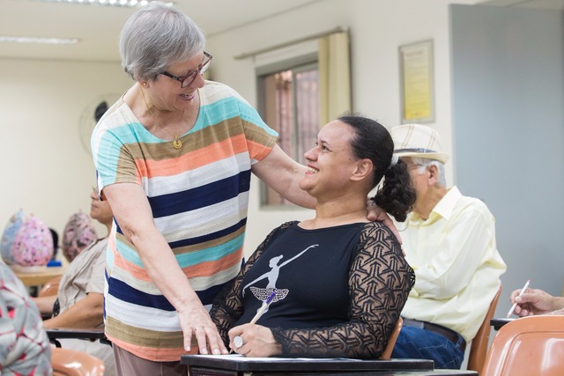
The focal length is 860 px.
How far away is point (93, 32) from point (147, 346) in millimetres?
6539

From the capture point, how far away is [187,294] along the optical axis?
6.13ft

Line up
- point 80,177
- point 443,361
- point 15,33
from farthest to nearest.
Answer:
point 80,177 → point 15,33 → point 443,361

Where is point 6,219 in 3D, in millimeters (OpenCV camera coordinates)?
(-2993, 345, 9328)

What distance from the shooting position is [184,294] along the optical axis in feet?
6.12

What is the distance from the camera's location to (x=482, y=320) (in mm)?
3047

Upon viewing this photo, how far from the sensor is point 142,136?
6.80 ft

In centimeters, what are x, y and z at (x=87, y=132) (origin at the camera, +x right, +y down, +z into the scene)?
(-224, -64, 989)

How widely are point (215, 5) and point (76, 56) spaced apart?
2.89m

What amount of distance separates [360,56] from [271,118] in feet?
5.35

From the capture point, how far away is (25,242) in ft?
16.9

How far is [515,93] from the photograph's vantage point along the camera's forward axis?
545 cm

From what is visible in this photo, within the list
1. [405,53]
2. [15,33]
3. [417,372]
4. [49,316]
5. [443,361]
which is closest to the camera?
[417,372]

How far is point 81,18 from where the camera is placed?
25.2 feet

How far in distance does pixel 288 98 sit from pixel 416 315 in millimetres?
4883

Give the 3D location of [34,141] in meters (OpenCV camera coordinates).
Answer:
(-2.77, -0.52, 9.62)

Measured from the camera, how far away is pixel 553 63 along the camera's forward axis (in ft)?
18.3

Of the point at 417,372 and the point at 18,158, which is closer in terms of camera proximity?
the point at 417,372

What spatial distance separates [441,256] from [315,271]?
1.22m

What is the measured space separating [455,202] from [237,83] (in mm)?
5274

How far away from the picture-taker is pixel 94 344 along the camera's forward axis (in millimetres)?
3227

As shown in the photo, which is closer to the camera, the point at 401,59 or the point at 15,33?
the point at 401,59
